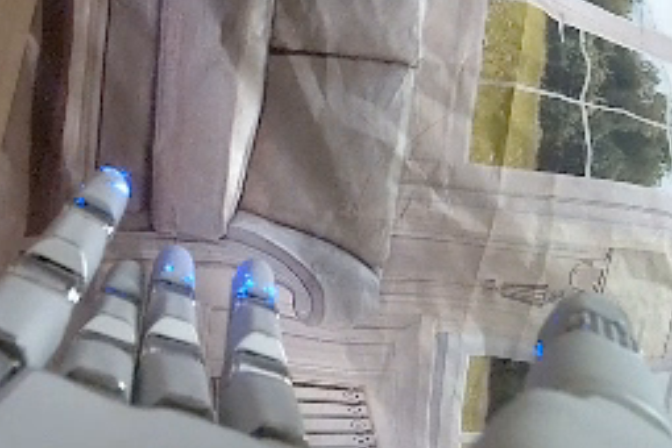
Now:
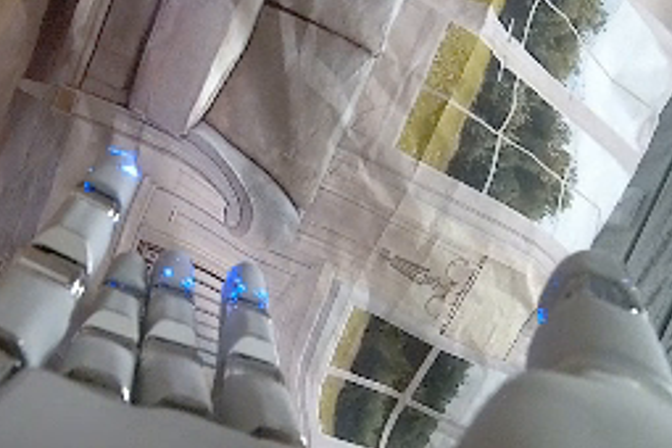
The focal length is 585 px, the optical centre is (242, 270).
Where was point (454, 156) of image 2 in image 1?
[540, 147]
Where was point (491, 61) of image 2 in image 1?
[548, 24]
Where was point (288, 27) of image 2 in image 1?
[304, 71]
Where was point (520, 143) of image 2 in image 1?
[608, 104]
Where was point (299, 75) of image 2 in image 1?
[332, 119]
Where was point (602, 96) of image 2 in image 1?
[671, 15]
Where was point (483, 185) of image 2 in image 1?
[583, 168]
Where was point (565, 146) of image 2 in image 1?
[657, 87]
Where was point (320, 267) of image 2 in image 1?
[417, 324]
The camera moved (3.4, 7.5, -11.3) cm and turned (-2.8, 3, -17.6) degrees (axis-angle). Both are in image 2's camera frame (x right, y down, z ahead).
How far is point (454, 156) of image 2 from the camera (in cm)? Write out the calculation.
Same point in image 1: (540, 147)
Lens distortion: small, but non-square pixels can throw off triangulation
Depth ~ 70.4 cm
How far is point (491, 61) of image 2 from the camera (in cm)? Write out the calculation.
Same point in image 1: (548, 24)
Lens distortion: small, but non-square pixels can throw off triangulation
Depth ~ 70.8 cm
